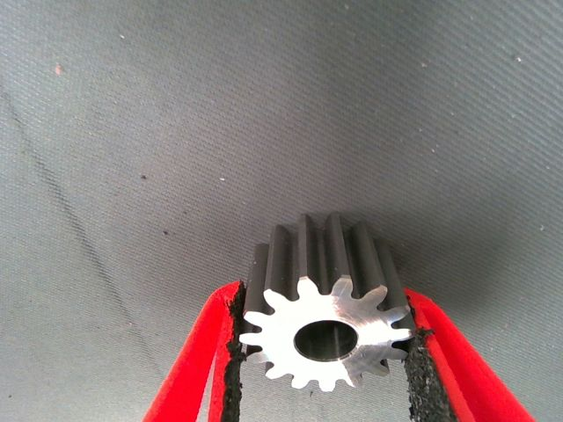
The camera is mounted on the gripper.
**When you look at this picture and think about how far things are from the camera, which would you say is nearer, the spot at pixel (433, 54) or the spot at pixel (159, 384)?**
The spot at pixel (433, 54)

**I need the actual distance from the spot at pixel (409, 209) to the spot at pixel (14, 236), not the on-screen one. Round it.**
11 cm

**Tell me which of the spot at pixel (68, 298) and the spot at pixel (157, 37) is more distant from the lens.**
The spot at pixel (68, 298)

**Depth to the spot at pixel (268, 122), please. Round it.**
8 cm

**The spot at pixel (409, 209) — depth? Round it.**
9 cm

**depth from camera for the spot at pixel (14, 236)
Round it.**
10 cm

